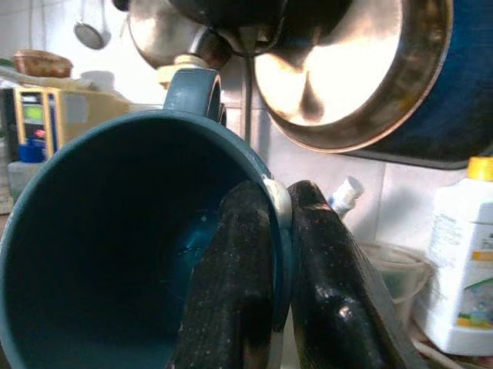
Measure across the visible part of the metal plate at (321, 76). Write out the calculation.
Physical size ≈ 23.4 cm
Edge pixels: (256, 76), (437, 76)
Apparent size = 437 - 256 = 181 px
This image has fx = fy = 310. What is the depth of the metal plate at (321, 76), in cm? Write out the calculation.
Depth = focal length · physical size / apparent size = 310 · 23.4 / 181 = 40.1 cm
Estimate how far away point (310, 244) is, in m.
0.066
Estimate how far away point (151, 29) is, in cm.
47.5
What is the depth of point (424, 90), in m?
0.349
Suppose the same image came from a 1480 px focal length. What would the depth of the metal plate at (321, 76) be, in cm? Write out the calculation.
Depth = focal length · physical size / apparent size = 1480 · 23.4 / 181 = 191.3 cm
